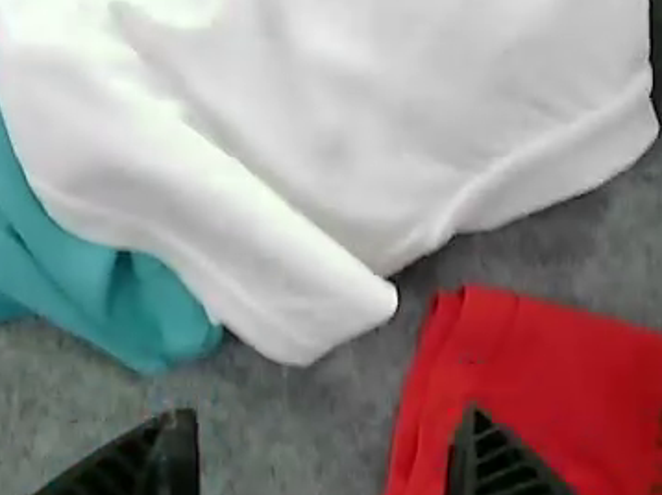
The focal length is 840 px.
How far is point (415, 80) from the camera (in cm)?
23.3
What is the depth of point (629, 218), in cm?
28.8
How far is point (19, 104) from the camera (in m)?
0.225
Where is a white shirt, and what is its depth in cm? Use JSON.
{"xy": [274, 82], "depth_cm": 23.2}
